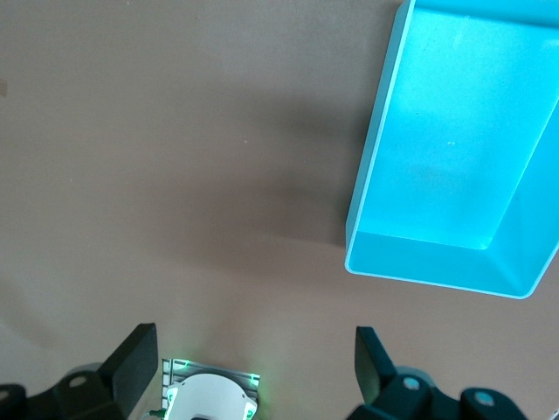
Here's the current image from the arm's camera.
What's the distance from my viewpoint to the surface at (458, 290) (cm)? 54.6 centimeters
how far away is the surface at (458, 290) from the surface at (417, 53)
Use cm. 37.1 centimeters
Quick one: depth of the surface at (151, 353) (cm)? 14.5 centimeters
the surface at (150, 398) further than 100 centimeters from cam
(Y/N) N
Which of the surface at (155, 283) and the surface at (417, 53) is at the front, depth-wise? The surface at (417, 53)
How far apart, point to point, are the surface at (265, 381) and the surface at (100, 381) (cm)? 63.5 centimeters
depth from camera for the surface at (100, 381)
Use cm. 11.0 centimeters
